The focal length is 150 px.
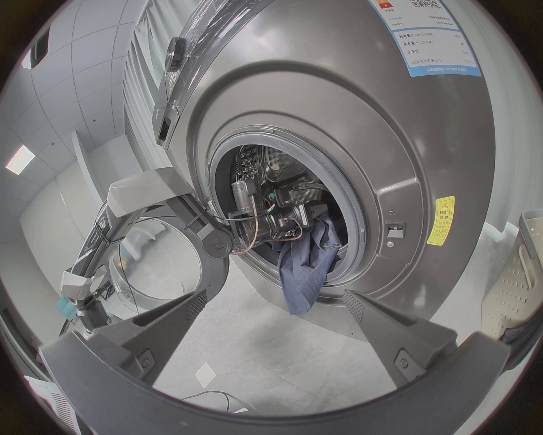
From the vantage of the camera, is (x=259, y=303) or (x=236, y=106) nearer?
(x=236, y=106)

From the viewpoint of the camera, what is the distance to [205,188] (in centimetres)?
34.7

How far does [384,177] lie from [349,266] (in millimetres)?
138

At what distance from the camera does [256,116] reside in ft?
0.51

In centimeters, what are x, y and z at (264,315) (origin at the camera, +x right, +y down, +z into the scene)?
(-3.0, 43.7, 58.3)

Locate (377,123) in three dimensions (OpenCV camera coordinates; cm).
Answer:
(8.4, -7.4, 8.9)

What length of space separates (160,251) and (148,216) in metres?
0.10

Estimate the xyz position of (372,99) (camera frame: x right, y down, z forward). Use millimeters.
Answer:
(76, -89, 79)

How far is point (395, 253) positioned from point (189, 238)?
0.43 metres

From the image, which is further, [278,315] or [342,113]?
[278,315]

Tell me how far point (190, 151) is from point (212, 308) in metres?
0.81

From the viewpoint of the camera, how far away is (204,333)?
0.58 m

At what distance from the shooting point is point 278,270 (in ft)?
1.14

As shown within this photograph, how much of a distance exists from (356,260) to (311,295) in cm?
11.0

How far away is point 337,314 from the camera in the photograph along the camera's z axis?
1.000ft

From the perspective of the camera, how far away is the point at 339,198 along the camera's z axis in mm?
150

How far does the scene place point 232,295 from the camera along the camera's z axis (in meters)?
0.75

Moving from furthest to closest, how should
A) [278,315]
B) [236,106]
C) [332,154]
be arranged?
[278,315], [236,106], [332,154]

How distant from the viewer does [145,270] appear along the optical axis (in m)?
0.35

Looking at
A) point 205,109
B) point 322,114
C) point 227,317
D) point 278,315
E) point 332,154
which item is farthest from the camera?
point 227,317

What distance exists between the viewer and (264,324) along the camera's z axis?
540 millimetres

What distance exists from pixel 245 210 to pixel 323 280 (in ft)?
0.62
